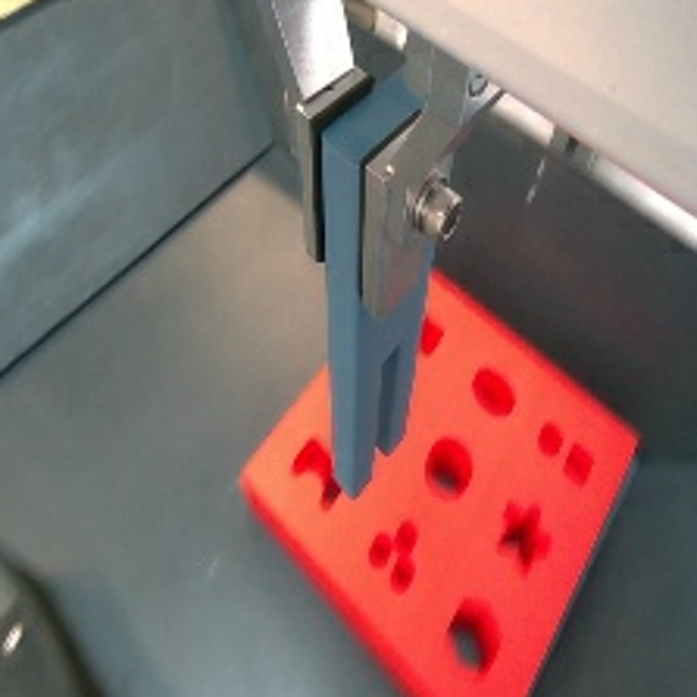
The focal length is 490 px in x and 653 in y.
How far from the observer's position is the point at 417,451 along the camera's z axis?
39.3 centimetres

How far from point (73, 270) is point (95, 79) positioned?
0.501ft

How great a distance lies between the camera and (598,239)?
407 mm

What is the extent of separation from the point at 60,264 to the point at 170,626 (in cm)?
30.1

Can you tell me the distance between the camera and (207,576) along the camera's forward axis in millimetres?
397

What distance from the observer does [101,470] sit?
43.3 centimetres

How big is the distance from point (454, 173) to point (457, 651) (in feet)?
1.04

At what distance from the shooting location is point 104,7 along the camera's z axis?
19.89 inches

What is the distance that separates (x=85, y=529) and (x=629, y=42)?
0.46m

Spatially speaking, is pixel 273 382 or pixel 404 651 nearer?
pixel 404 651

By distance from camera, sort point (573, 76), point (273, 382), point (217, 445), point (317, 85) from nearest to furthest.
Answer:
point (573, 76), point (317, 85), point (217, 445), point (273, 382)

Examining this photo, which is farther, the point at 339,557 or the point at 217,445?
the point at 217,445

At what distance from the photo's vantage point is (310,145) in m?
0.13

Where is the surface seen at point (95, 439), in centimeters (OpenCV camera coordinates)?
(-23.6, 6.3, 44.6)

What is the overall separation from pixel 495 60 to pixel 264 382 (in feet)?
1.37

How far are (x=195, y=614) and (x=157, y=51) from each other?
0.44m

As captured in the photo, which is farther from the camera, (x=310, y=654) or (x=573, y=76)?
(x=310, y=654)

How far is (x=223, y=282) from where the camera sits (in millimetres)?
526

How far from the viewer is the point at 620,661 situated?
34.0 centimetres

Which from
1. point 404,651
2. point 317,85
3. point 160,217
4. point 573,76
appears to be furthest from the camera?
point 160,217

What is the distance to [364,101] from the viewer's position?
0.13m

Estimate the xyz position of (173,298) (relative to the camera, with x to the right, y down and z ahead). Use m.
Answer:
(-0.187, -0.040, 0.516)

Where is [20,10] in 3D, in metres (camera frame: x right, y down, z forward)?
(-0.322, -0.249, 0.469)
